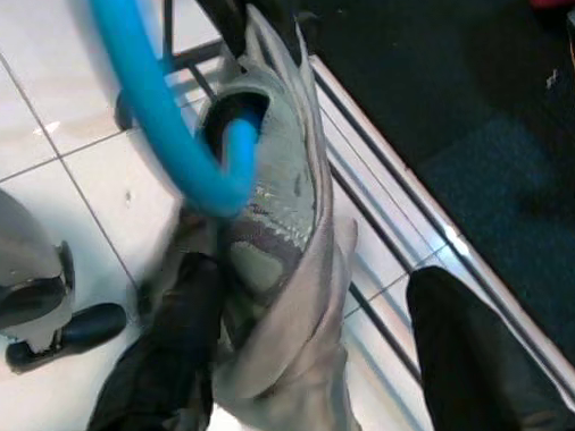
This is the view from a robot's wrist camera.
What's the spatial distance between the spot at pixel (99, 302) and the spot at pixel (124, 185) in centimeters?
roughly 22.1 centimeters
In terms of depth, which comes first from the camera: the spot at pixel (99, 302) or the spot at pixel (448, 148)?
the spot at pixel (99, 302)
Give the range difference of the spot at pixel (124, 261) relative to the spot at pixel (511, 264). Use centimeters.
roughly -13.6 centimeters
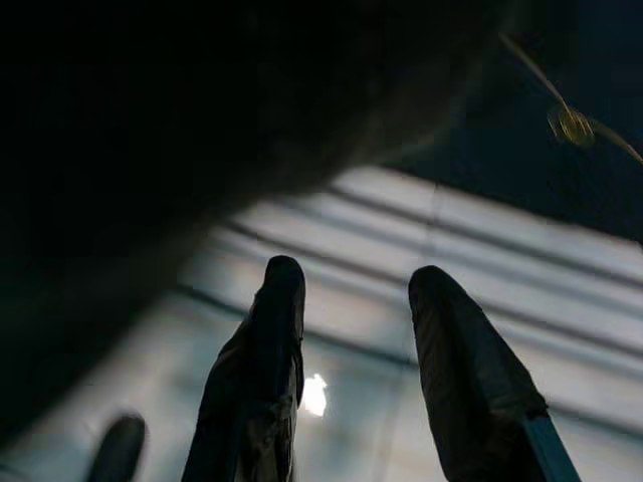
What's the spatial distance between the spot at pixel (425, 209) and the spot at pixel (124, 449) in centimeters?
roughly 58.1 centimeters
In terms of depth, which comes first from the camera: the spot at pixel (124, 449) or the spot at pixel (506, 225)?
the spot at pixel (124, 449)
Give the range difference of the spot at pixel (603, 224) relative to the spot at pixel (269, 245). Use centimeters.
roughly 10.2 centimeters
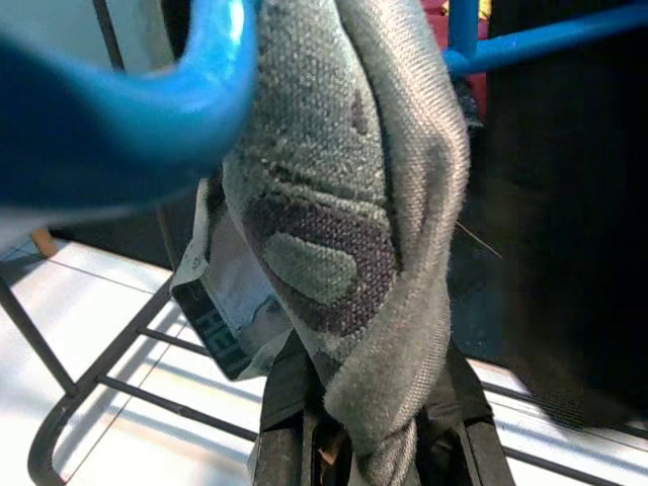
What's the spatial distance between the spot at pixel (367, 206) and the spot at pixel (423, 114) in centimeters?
roughly 1.5 centimeters
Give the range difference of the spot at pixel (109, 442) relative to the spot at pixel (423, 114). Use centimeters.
roughly 62.7 centimeters
